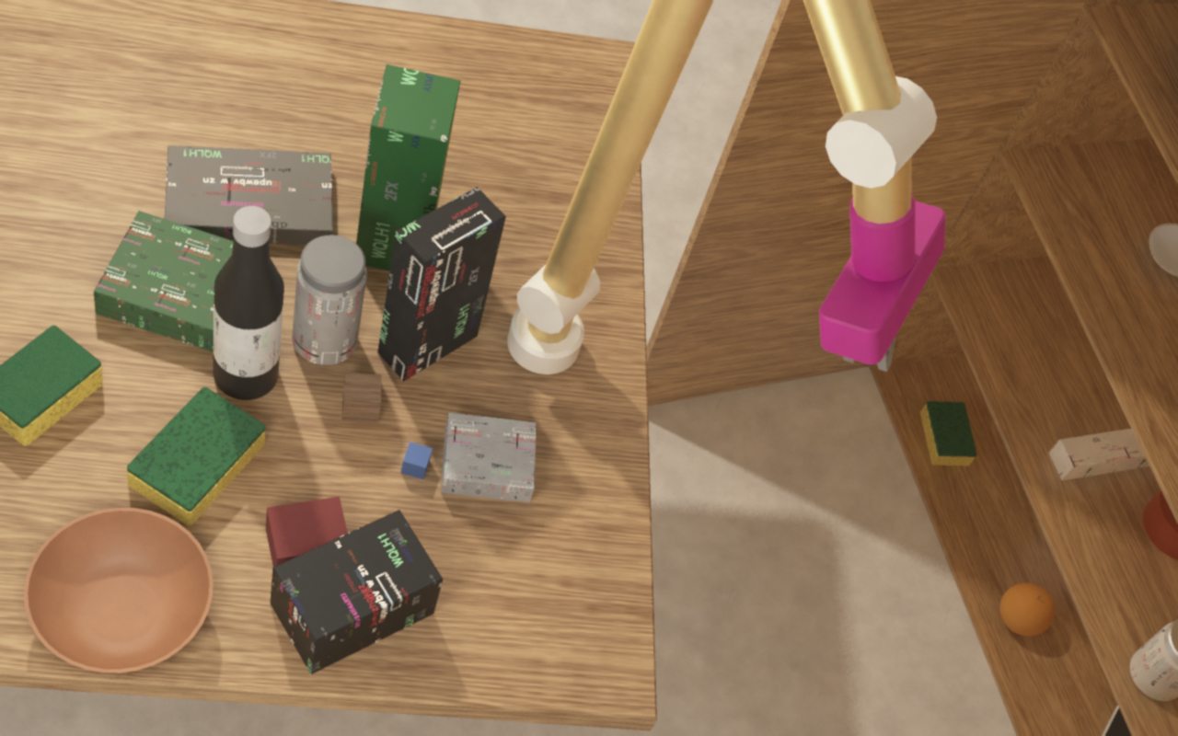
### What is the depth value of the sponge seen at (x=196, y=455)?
1.47 m

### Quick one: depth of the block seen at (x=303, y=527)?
1.44 m

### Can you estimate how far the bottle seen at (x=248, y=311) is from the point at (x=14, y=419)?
0.23 m

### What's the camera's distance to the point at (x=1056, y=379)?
2.30 m

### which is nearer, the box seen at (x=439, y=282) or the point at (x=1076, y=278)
the box seen at (x=439, y=282)

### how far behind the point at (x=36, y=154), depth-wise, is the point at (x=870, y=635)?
0.67 m

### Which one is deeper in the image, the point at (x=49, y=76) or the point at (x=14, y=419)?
the point at (x=49, y=76)

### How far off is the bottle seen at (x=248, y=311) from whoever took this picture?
1.43 m

